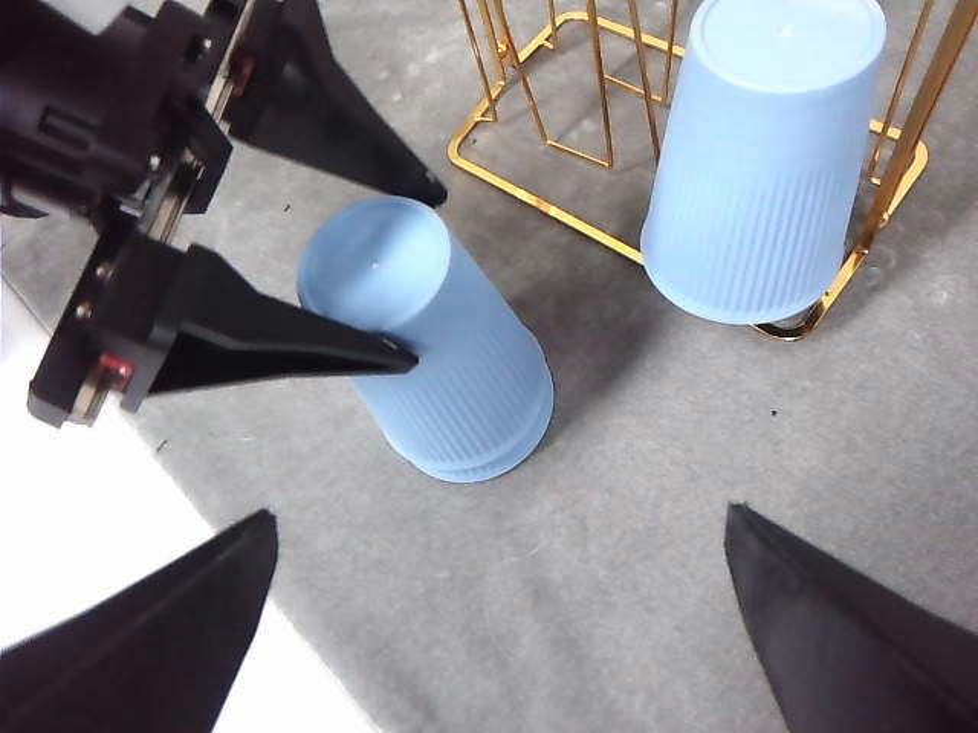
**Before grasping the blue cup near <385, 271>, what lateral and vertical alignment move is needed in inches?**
Left 1.5 inches; up 0.8 inches

